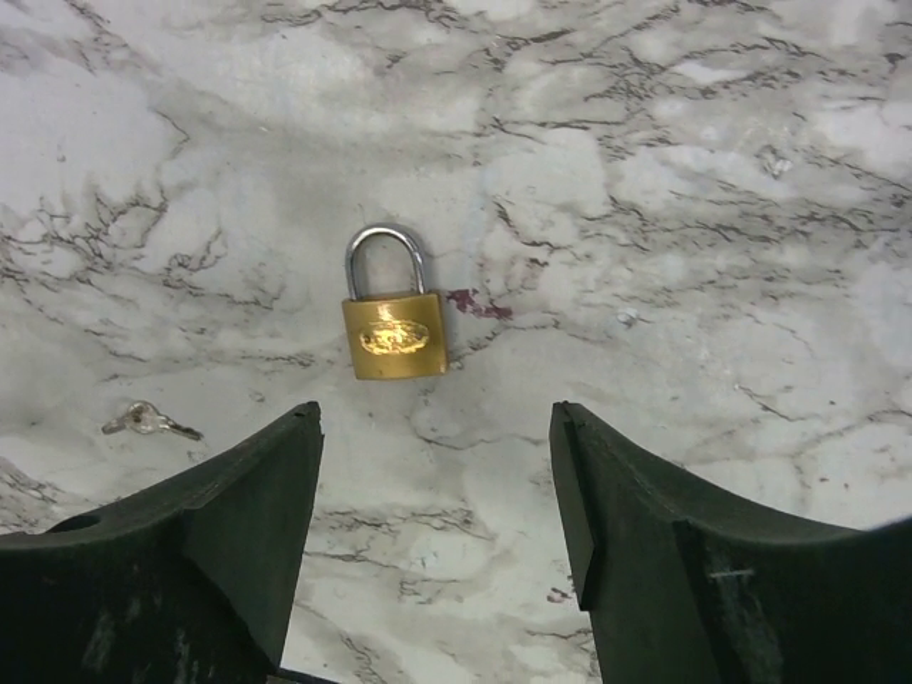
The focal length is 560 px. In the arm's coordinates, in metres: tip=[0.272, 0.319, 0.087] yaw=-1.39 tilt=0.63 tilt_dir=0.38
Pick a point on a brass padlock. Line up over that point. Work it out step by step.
Brass padlock: at (396, 338)
Spot straight below the gripper: (472, 349)
Gap right in the image ≈ -0.026 m
Gap up in the image ≈ 0.008 m
Image right, in the arm's axes = (cos(yaw), sin(yaw)) = (cos(-1.39), sin(-1.39)) = (0.180, -0.984)
Image up, in the arm's axes = (-sin(yaw), cos(yaw)) = (0.984, 0.180)
Move = gap right × image right + gap up × image up = -0.026 × (0.180, -0.984) + 0.008 × (0.984, 0.180) = (0.003, 0.027) m
Target = tip + move = (0.272, 0.319) + (0.003, 0.027) = (0.275, 0.346) m
Distance to move = √(0.003² + 0.027²) = 0.027 m
Lined up already (within 0.02 m)? 0.027 ≥ 0.02, so no
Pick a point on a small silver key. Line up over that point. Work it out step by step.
Small silver key: at (144, 419)
Spot straight below the gripper: (472, 349)
Gap right in the image ≈ -0.148 m
Gap up in the image ≈ -0.035 m
Image right, in the arm's axes = (cos(yaw), sin(yaw)) = (cos(-1.39), sin(-1.39)) = (0.180, -0.984)
Image up, in the arm's axes = (-sin(yaw), cos(yaw)) = (0.984, 0.180)
Move = gap right × image right + gap up × image up = -0.148 × (0.180, -0.984) + (-0.035) × (0.984, 0.180) = (-0.061, 0.139) m
Target = tip + move = (0.272, 0.319) + (-0.061, 0.139) = (0.211, 0.458) m
Distance to move = √((-0.061)² + 0.139²) = 0.152 m
Lined up already (within 0.02 m)? 0.152 ≥ 0.02, so no
